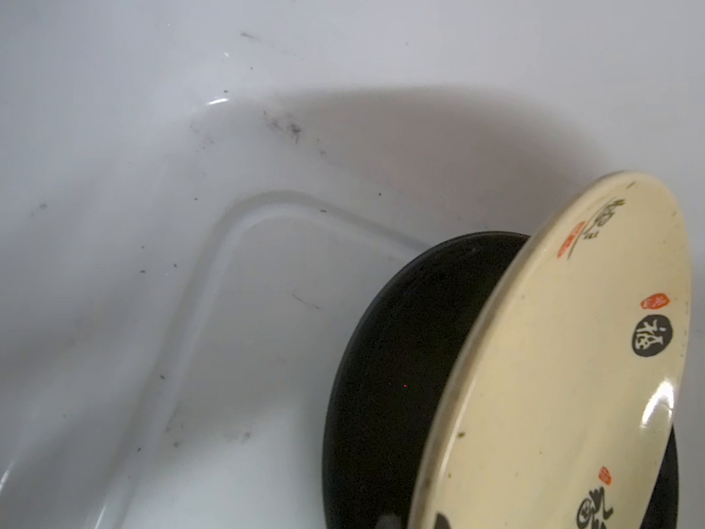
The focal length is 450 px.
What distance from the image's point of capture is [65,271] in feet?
0.440

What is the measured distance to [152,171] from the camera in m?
0.156

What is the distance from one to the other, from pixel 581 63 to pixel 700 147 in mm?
55

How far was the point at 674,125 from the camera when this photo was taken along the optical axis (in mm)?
137

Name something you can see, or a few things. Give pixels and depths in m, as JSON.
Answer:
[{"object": "pale yellow plate", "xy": [548, 408], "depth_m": 0.132}, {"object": "black plate", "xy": [383, 375], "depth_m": 0.136}]

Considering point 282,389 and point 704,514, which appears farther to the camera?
point 704,514

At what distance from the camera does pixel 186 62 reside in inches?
6.10

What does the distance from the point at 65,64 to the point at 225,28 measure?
2.36 inches

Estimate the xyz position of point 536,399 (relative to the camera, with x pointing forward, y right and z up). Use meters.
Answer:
(0.126, 0.055, -0.038)

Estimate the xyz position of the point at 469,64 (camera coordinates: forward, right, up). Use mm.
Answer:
(142, 38, 60)

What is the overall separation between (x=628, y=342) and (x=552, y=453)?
0.050 meters

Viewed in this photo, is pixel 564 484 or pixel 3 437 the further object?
pixel 564 484

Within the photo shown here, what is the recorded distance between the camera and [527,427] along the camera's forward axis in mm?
126

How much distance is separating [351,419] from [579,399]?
80 mm

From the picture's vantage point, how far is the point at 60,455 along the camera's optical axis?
0.132 meters

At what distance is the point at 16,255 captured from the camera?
117mm

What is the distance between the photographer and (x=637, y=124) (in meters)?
0.141

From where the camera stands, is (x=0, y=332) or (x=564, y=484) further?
(x=564, y=484)
